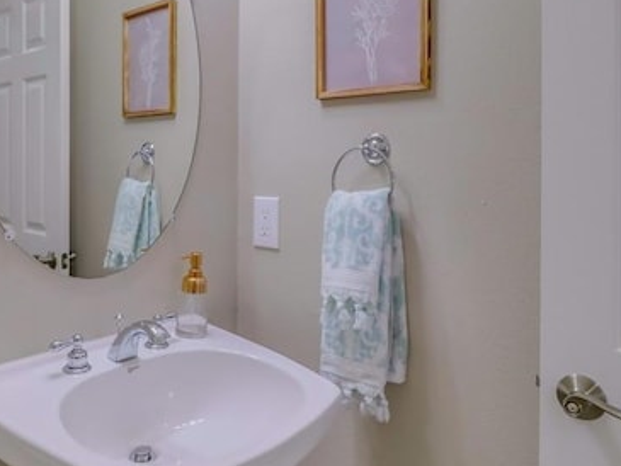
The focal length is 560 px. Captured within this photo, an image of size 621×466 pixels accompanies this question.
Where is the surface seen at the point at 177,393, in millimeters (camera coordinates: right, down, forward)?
(-290, 351, 1190)

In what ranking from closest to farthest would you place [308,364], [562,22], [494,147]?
[562,22] < [494,147] < [308,364]

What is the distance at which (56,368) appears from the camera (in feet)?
3.44

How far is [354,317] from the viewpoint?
117cm

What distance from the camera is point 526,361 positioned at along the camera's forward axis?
3.57 ft

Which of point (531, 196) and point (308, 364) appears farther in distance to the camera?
point (308, 364)

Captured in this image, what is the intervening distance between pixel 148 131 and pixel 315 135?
394 mm

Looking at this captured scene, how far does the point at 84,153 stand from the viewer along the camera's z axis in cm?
119

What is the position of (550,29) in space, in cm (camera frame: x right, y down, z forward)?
(37, -31, 92)

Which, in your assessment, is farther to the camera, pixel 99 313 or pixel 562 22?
pixel 99 313

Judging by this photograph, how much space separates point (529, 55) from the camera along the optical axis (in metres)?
1.07

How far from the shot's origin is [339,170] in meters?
1.32

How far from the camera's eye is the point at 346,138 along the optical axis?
4.28 ft

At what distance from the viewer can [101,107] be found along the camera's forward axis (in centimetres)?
122

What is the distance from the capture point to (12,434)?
2.67ft

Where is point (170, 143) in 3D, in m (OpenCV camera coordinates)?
(-0.34, -0.22, 1.35)

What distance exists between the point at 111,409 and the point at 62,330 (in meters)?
0.20

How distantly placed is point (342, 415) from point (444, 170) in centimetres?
62

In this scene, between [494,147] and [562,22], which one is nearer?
[562,22]

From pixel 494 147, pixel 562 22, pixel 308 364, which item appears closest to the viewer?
pixel 562 22

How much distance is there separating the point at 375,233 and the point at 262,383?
1.28ft

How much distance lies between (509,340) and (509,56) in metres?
0.53

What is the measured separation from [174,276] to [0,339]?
44 cm
